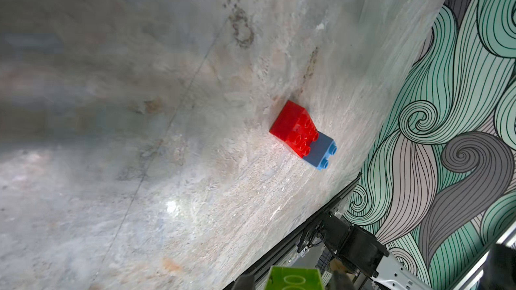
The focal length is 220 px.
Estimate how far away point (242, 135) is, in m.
0.163
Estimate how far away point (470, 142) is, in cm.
60.3
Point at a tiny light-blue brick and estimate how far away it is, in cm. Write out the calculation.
Location: (322, 147)
Opposite edges: (313, 165), (329, 137)
Span in pixels = sqrt((329 - 313)^2 + (165 - 137)^2) = 32 px
Actual span ≈ 3.1 cm
Distance from the camera = focal length * actual span / span in pixels = 220 * 3.1 / 32 = 21.3 cm
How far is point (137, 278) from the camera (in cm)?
14.5
